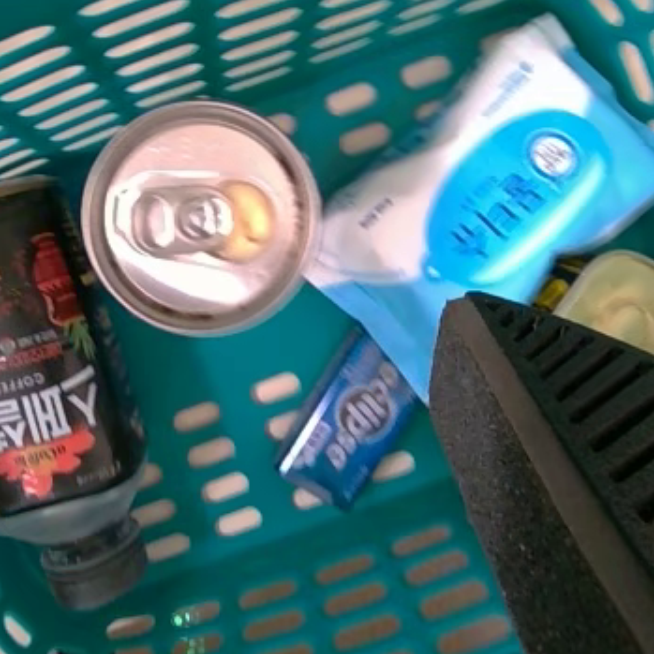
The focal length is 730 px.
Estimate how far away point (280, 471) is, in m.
0.312
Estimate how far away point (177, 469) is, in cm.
33.4
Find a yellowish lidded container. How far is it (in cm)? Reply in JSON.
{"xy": [632, 308], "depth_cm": 28.1}
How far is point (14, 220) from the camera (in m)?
0.261
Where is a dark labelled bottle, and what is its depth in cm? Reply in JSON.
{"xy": [36, 360], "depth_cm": 25.8}
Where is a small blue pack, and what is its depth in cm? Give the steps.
Position in the image: (349, 420)
Endpoints: (310, 490), (389, 361)
Apparent size = √((389 − 310)² + (490 − 361)²) = 151 px
Physical size ≈ 6.5 cm
Depth = focal length × physical size / apparent size = 730 × 6.5 / 151 = 31.4 cm
